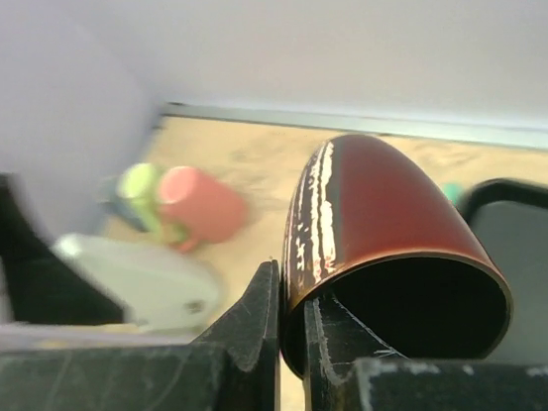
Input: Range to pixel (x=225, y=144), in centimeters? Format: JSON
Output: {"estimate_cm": 70.3}
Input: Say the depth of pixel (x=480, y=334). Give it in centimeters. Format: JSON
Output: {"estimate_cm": 12.5}
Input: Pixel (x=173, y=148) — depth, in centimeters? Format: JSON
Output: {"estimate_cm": 76.5}
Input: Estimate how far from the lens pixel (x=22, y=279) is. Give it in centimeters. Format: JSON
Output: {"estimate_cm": 27.7}
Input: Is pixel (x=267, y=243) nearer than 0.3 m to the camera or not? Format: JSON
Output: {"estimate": false}
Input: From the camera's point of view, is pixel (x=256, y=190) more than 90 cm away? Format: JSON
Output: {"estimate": false}
